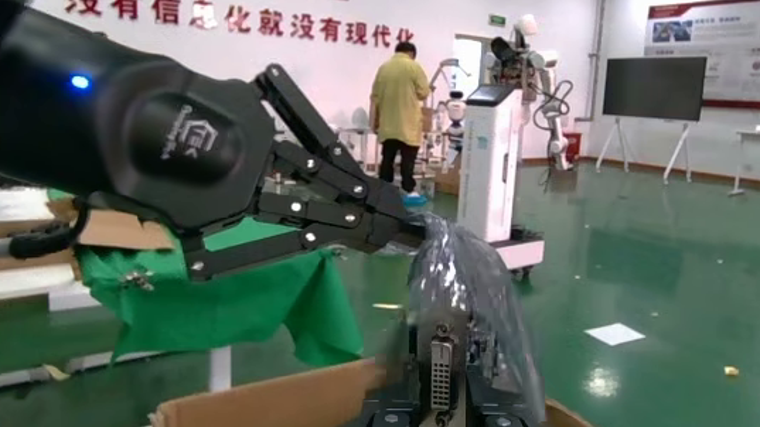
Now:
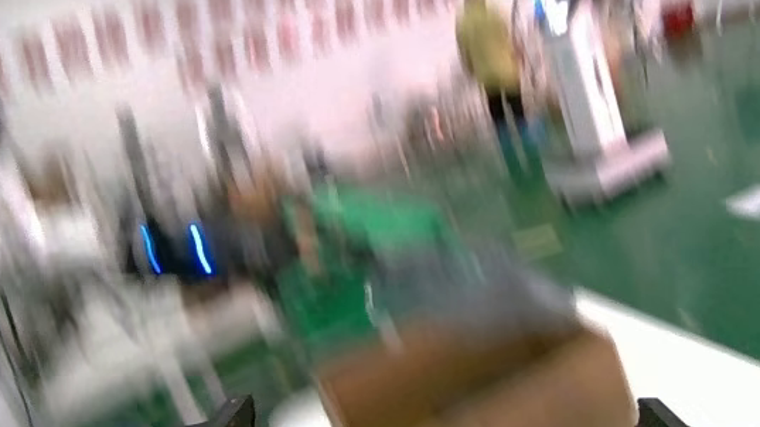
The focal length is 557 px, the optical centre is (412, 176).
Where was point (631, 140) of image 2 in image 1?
[514, 237]
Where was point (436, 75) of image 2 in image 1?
[341, 110]
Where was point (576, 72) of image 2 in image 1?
[487, 154]
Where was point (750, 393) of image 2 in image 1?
out of view
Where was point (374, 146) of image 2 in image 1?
hidden
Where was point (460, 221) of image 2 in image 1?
hidden
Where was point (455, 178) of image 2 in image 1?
hidden
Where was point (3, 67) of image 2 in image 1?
out of view
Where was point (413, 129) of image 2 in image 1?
hidden
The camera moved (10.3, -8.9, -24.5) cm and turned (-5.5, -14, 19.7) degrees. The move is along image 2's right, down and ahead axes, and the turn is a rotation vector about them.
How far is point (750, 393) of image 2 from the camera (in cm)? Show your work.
In image 1: out of view, so can't triangulate
Depth by eye ≈ 67.2 cm
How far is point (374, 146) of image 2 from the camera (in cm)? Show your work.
In image 1: hidden, so can't triangulate
Depth by eye ≈ 677.3 cm
